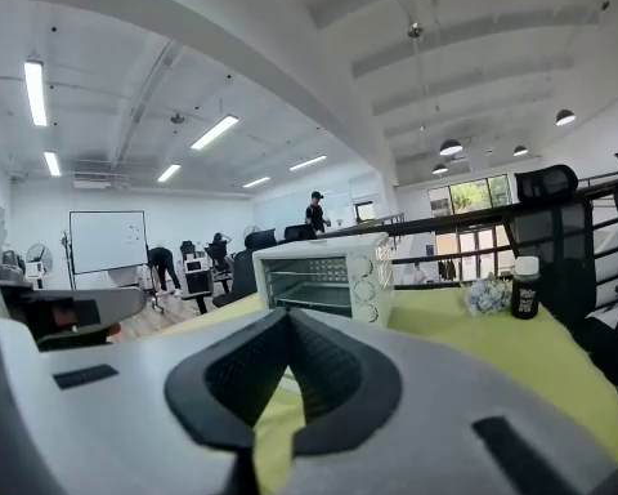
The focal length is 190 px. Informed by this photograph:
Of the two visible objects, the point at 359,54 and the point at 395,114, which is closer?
the point at 359,54

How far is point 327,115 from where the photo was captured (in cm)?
167.1

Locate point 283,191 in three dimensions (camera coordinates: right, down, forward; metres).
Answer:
(-0.771, -1.738, 5.818)

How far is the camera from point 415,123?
3974mm

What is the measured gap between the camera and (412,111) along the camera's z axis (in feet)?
11.611

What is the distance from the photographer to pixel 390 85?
282.7 centimetres

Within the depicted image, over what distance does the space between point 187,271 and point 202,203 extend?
3096mm

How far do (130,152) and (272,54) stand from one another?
4742mm

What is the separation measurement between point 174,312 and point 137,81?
3570 millimetres

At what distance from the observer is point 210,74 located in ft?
6.570

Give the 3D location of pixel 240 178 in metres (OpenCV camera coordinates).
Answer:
(-2.229, -2.209, 5.759)

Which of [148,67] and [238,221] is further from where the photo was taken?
[238,221]

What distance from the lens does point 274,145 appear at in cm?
479.8

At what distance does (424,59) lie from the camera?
84.19 inches

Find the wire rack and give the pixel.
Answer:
[309, 286]

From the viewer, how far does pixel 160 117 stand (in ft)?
8.289

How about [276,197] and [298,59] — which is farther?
[276,197]

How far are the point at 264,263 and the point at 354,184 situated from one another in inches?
205.42
